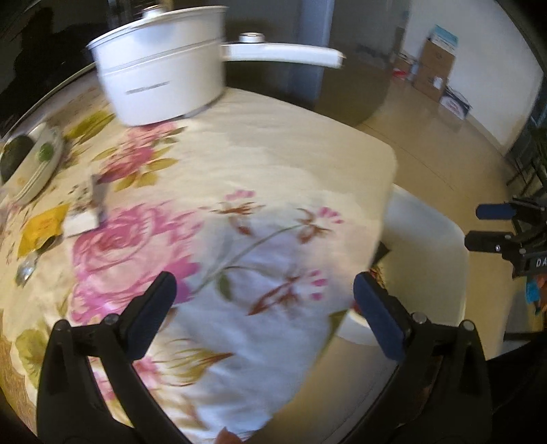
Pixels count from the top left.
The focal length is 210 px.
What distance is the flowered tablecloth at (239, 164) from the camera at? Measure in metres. 0.233 m
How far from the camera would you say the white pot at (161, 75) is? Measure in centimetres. 21.2 cm
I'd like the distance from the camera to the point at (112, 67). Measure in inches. 7.0 in
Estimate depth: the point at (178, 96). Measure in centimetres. 25.3 cm
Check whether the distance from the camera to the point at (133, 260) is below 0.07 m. no
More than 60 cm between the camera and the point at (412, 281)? no
